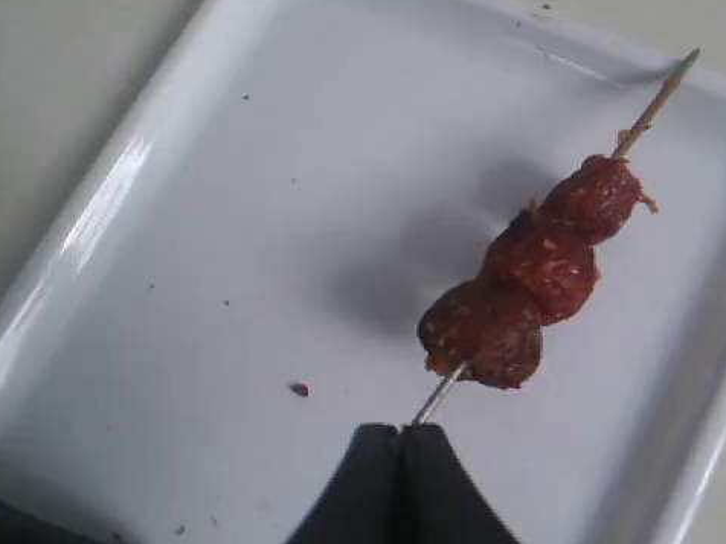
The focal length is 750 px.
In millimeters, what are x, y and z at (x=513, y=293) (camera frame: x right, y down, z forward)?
(37, 5, 185)

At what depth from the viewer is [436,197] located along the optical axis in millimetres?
227

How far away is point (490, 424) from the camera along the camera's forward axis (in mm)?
204

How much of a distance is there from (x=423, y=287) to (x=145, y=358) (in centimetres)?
8.6

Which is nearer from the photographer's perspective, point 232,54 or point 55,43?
point 232,54

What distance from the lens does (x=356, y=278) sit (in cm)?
22.4

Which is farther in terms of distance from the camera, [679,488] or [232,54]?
[232,54]

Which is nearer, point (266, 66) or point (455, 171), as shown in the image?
point (455, 171)

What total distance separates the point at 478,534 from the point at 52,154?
223 mm

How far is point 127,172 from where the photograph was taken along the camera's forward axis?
9.59 inches

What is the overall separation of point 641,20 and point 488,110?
0.185 feet

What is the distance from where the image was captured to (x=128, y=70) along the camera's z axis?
26.5cm

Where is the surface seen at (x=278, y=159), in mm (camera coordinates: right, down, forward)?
(-27, -36, 241)

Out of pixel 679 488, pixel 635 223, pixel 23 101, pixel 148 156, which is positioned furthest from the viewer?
pixel 23 101

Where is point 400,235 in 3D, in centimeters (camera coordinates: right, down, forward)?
(1.1, -1.1, 22.5)

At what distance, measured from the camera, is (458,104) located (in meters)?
0.235

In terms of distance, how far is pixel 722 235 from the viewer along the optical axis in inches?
8.11

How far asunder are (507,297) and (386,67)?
9.8 centimetres

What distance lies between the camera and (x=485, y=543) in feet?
0.268

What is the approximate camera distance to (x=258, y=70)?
0.827ft

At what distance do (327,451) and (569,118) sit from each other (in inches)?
4.81

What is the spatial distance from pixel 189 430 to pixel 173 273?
4.9 cm

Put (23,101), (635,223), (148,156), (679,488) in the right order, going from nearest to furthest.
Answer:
(679,488), (635,223), (148,156), (23,101)
